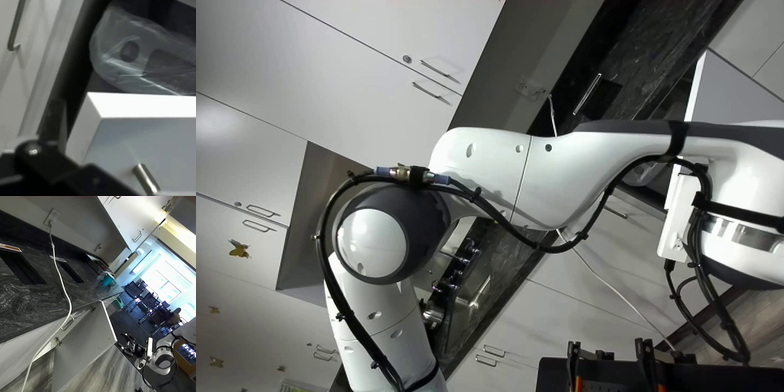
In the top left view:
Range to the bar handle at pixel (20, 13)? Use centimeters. 44.6 cm
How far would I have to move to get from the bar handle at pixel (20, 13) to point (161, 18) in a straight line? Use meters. 0.193 m
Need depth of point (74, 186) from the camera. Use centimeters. 9.2 cm
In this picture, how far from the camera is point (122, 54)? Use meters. 0.499 m
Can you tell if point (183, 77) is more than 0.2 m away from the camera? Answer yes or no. yes
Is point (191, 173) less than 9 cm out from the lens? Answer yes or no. no
